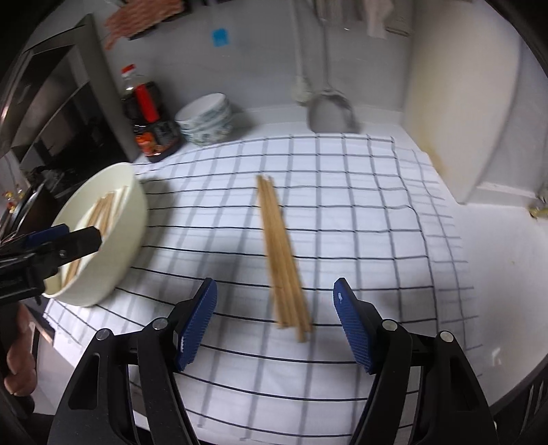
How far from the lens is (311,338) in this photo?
188mm

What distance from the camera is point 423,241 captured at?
0.222 meters

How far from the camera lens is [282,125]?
17.56 inches

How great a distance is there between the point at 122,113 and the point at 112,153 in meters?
0.121

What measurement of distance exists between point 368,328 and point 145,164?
0.568m

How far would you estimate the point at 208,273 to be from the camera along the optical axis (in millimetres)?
247

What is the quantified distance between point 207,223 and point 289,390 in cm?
23.9

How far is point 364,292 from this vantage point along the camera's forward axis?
0.207m

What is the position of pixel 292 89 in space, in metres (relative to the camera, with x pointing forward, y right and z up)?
(0.388, 0.039, 0.320)

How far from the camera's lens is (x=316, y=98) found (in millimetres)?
336

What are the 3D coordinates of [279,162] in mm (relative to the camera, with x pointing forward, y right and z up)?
(348, 7, 122)

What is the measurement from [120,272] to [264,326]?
8.57 inches

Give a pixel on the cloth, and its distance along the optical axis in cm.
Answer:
(282, 256), 24.5 cm

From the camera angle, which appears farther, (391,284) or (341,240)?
(341,240)

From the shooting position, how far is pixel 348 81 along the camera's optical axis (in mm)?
357

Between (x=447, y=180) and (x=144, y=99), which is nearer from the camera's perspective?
(x=447, y=180)

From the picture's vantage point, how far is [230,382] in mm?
166

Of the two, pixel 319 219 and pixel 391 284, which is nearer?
pixel 391 284
